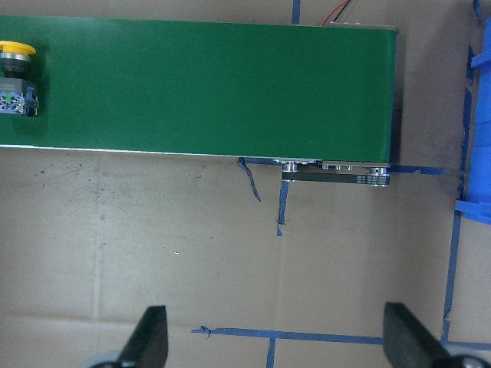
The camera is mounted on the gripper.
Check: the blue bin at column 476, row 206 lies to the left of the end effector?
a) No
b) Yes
a) No
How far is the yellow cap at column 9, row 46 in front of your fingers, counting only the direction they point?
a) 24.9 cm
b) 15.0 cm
a) 24.9 cm
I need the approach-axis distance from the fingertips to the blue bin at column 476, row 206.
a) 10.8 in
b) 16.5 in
a) 10.8 in
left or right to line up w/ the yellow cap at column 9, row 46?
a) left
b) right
a) left
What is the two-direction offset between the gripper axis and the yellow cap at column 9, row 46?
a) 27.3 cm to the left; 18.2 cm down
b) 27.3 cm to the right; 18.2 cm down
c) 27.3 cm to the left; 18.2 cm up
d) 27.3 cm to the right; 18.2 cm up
c) 27.3 cm to the left; 18.2 cm up
